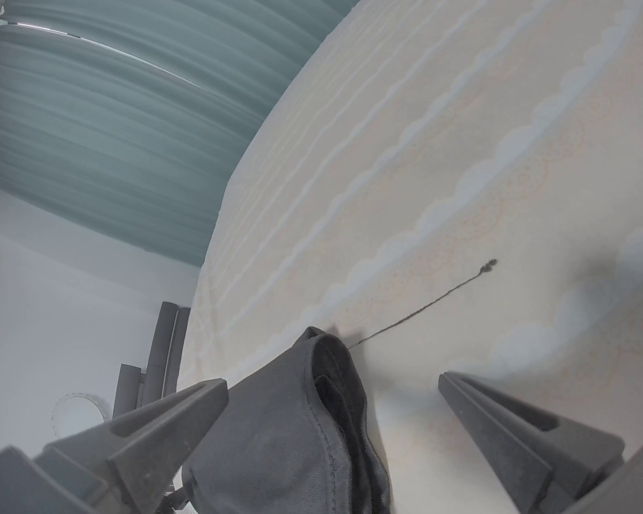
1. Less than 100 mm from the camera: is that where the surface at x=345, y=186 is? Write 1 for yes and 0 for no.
0
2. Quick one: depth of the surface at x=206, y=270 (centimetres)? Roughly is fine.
69 cm
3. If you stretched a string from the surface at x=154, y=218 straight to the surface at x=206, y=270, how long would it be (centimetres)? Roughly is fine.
155 cm
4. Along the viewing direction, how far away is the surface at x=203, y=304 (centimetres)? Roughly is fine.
56 cm
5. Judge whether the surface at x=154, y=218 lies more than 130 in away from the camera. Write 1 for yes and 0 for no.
0
